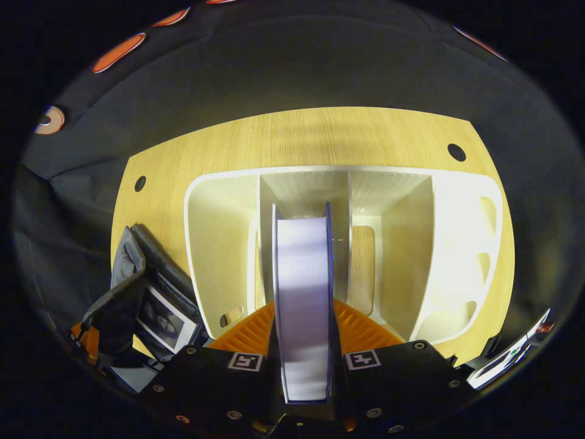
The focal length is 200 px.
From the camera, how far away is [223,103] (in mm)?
333

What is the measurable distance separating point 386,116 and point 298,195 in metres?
0.332

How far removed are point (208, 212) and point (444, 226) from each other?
0.258m

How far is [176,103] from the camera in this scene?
288 millimetres

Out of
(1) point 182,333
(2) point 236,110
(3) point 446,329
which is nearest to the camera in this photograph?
(3) point 446,329

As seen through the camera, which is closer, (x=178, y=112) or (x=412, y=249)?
(x=412, y=249)

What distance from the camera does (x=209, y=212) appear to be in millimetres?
224

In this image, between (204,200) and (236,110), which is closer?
(204,200)

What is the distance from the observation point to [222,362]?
0.057m

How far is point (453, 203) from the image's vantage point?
0.466ft

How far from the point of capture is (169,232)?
1.293ft

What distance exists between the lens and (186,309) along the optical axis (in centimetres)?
30.6

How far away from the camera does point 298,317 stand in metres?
0.115

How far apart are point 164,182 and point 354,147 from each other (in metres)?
0.475

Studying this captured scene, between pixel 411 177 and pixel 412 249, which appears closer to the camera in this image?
pixel 411 177

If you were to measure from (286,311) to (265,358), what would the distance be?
2.06 inches

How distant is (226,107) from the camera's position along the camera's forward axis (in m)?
0.348

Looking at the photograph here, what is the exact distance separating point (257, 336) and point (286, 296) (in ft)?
0.125

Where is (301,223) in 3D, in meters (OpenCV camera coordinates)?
(0.006, 0.003, 0.141)

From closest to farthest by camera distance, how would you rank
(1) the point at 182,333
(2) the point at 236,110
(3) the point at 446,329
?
(3) the point at 446,329
(1) the point at 182,333
(2) the point at 236,110

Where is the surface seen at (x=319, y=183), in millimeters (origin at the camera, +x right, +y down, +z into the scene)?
(26, -40, 185)

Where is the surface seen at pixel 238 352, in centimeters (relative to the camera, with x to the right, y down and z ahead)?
(-2.5, 6.8, 6.7)

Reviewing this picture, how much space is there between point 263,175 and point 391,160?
0.277 meters
